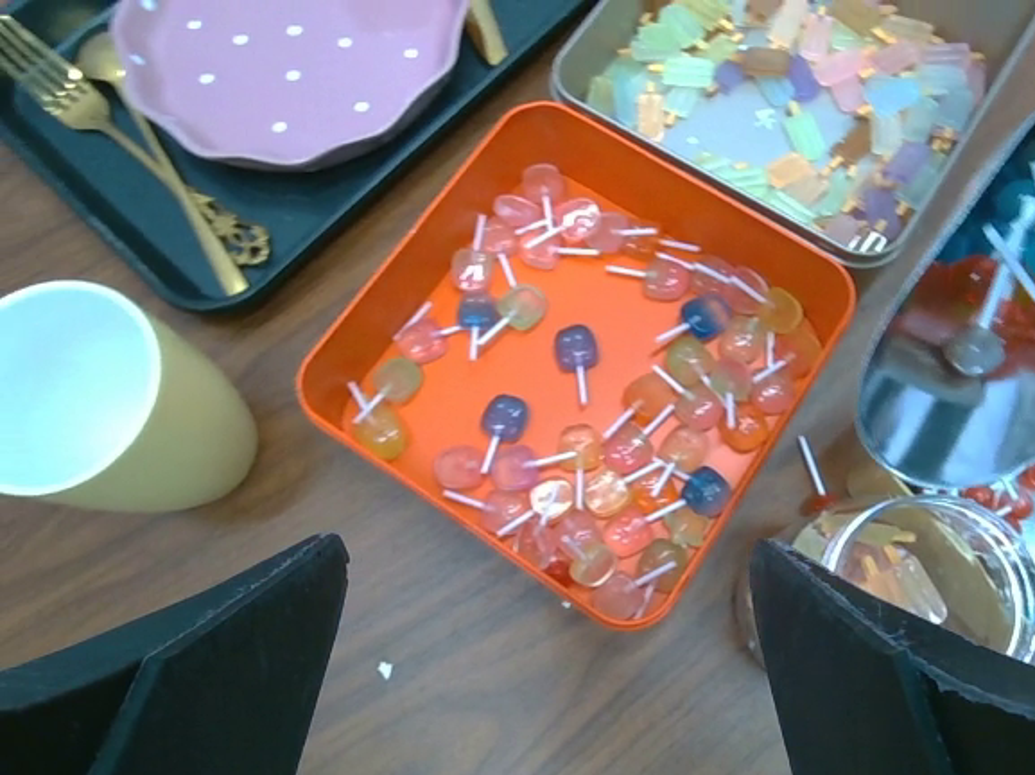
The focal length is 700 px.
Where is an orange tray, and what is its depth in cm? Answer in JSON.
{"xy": [607, 169], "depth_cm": 34.6}
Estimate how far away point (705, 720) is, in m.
0.310
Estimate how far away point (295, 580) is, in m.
0.120
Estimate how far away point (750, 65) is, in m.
0.388
